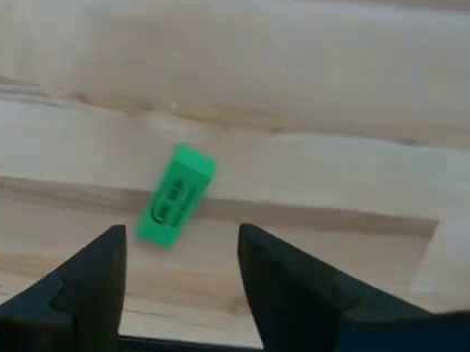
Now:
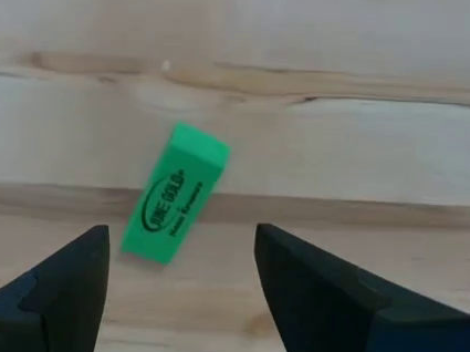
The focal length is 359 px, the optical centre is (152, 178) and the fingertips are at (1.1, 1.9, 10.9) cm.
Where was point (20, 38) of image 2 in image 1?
[73, 82]
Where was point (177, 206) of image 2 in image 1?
[177, 205]
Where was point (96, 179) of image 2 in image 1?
[119, 183]
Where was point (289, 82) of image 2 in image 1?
[263, 119]
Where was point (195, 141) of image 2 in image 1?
[192, 158]
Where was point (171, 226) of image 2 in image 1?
[173, 220]
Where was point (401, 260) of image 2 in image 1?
[355, 256]
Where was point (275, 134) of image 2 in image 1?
[253, 156]
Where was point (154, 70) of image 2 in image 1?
[164, 107]
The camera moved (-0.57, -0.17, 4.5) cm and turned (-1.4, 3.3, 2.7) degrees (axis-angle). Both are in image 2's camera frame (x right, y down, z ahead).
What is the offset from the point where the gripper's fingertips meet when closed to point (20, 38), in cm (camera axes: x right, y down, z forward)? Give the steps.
Same point in image 1: (73, 82)
Lens distortion: small
Without the rotation = (73, 82) rotated by (1.4, -3.3, -2.7) degrees = (46, 75)
Disparity in y = 75 - 38 = 37 px
Pixels from centre = 75 - 178 = -103 px
Depth = (focal length * move down - pixels from centre * move ahead) / disparity = (359 * (-0.17) - (-103) * 4.5) / 37 = (-61.03 - (-463.5)) / 37 = 402.47 / 37 = 10.9 cm
Right of the camera = (x - centre x) * depth / focal length = (20 - 152) * 10.9 / 359 = -4.0 cm
Down from the camera = (y - centre y) * depth / focal length = (38 - 178) * 10.9 / 359 = -4.3 cm
From the fingertips = (right, down, depth) - fingertips = (-4.0, -4.3, 10.9) - (1.1, 1.9, 10.9) = (-5.1, -6.2, 0.0) cm
Between the fingers? no
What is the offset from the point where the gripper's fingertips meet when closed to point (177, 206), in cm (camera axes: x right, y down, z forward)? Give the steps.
Same point in image 1: (177, 205)
Lens distortion: small
Without the rotation = (177, 205) rotated by (1.4, -3.3, -2.7) degrees = (157, 195)
Disparity in x = 157 - 177 = -20 px
Pixels from centre = 157 - 152 = 5 px
Depth = (focal length * move right - pixels from centre * move ahead) / disparity = (359 * (-0.57) - 5 * 4.5) / (-20) = (-204.63 - 22.5) / (-20) = -227.13 / (-20) = 11.4 cm
Right of the camera = (x - centre x) * depth / focal length = (177 - 152) * 11.4 / 359 = 0.8 cm
Down from the camera = (y - centre y) * depth / focal length = (206 - 178) * 11.4 / 359 = 0.9 cm
From the fingertips = (right, down, depth) - fingertips = (0.8, 0.9, 11.4) - (1.1, 1.9, 10.9) = (-0.3, -1.0, 0.5) cm
Between the fingers? maybe
